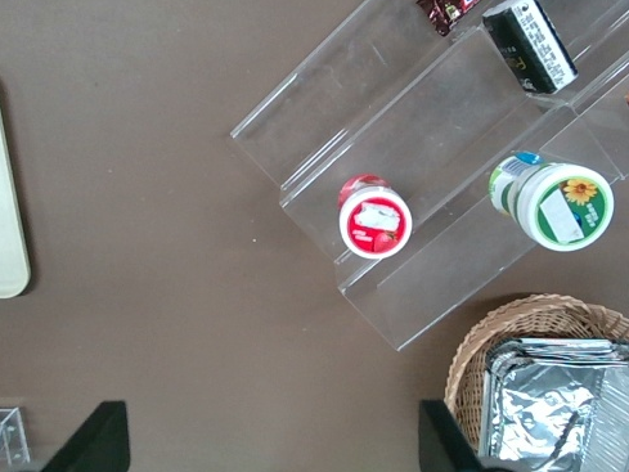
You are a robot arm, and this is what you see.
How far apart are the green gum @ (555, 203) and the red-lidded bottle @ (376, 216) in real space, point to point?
12.2 cm

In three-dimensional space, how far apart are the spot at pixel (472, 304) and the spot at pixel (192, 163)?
35.5 cm

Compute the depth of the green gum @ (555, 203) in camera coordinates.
30.9 cm

